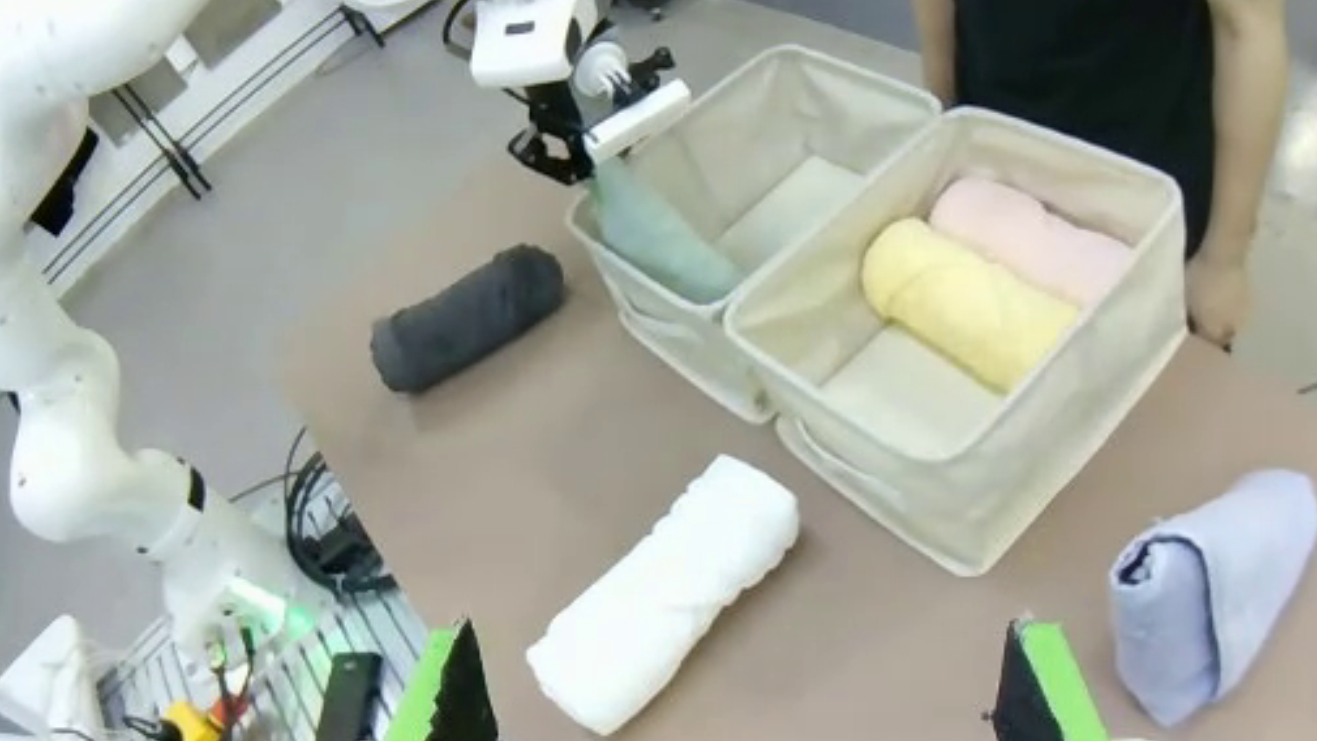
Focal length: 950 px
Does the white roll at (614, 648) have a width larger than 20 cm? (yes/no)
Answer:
no
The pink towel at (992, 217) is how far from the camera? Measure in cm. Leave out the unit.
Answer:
72
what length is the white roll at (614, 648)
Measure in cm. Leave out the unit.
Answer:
21
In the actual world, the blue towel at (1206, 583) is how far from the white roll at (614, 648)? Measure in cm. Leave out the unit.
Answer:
37
